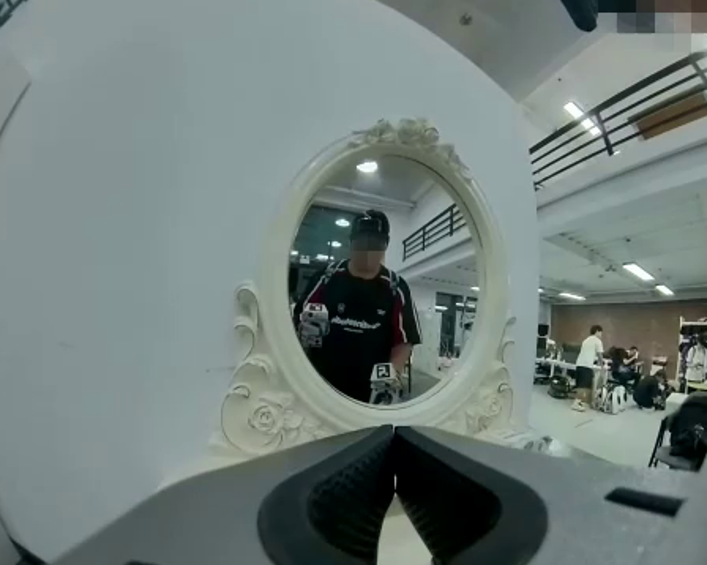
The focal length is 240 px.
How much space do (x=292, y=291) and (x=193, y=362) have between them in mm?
238

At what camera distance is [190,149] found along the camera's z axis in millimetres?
435

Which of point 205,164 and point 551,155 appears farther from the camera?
point 551,155

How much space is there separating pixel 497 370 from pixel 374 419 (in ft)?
1.050

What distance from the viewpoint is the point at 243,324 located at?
39.9 centimetres

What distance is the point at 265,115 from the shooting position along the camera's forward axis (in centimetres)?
46.0

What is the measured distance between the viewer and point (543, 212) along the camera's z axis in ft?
8.007

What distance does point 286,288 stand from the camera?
431 millimetres

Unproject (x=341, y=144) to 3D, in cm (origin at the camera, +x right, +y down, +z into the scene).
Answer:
(-3.0, -28.9, 47.5)

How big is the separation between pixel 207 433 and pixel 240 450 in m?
0.073

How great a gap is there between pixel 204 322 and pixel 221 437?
21.6cm

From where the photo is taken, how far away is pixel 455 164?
0.520 metres

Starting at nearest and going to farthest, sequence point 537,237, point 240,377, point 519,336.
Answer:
point 240,377 < point 519,336 < point 537,237

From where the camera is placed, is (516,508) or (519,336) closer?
(516,508)

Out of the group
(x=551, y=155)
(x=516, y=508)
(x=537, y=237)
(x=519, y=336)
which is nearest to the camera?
(x=516, y=508)

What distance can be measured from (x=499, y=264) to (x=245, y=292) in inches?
22.18

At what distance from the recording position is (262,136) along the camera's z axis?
0.455m

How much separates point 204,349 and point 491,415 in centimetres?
64.7

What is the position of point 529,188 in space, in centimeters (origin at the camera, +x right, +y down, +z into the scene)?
(56.8, -33.2, 64.9)

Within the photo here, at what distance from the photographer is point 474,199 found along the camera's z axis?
1.728 ft

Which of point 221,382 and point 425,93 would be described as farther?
point 425,93

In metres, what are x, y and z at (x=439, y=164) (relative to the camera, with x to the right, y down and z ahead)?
(0.197, -0.287, 0.526)

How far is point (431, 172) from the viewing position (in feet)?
1.795
